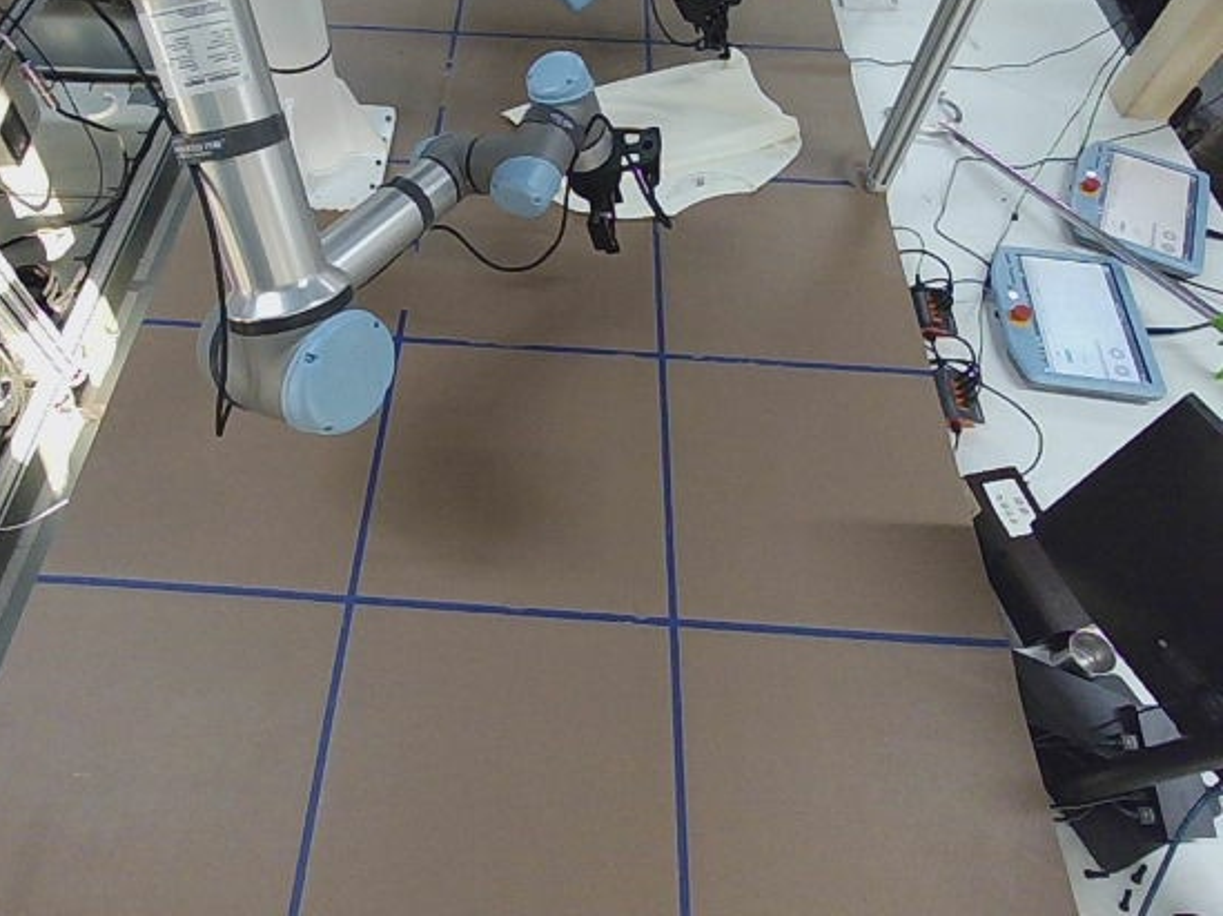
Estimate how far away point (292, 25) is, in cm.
121.5
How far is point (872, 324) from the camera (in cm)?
127.0
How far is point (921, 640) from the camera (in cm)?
99.1
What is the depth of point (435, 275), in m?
1.321
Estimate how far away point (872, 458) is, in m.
1.136
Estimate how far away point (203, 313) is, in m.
1.271
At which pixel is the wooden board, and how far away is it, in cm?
(1181, 50), 159.1 cm
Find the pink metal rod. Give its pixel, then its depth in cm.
(1083, 217), 150.2 cm
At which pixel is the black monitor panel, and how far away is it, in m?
(1139, 531), 0.861 m
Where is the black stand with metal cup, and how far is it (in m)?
(1123, 787), 0.954 m
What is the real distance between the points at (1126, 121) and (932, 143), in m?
0.423
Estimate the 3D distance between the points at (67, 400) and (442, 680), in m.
1.593
